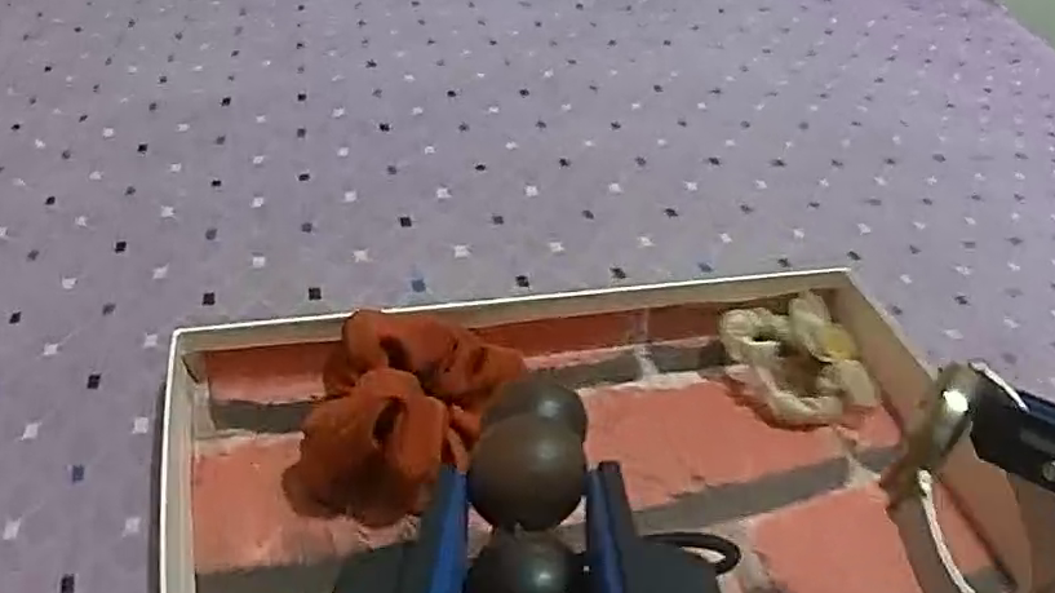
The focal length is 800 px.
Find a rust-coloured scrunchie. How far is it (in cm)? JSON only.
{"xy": [407, 383], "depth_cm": 26.7}
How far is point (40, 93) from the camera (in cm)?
51.3
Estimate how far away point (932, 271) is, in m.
0.45
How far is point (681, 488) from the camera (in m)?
0.31
